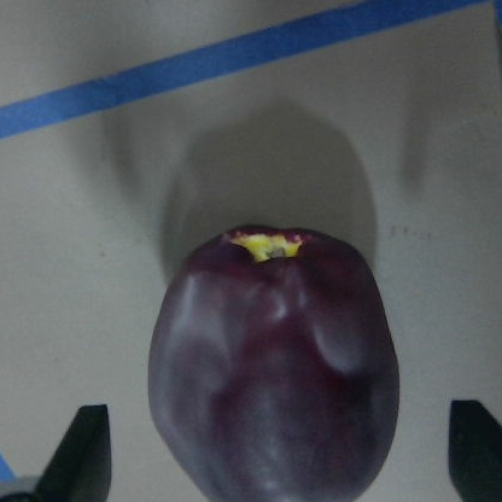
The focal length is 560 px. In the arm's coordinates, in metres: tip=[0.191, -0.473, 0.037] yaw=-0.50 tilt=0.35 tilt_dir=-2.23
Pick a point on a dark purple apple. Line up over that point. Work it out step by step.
Dark purple apple: pixel (273, 363)
Spot straight below the gripper: (276, 415)
Gap right in the image ≈ -0.001 m
Gap up in the image ≈ 0.022 m
Image right, in the arm's axes = (cos(yaw), sin(yaw)) = (cos(-0.50), sin(-0.50)) = (0.878, -0.479)
Image up, in the arm's axes = (-sin(yaw), cos(yaw)) = (0.479, 0.878)
Move = gap right × image right + gap up × image up = -0.001 × (0.878, -0.479) + 0.022 × (0.479, 0.878) = (0.010, 0.020) m
Target = tip + move = (0.191, -0.473) + (0.010, 0.020) = (0.201, -0.453) m
Length of the move = √(0.010² + 0.020²) = 0.022 m
Already lined up (within 0.02 m)? 0.022 ≥ 0.02, so no
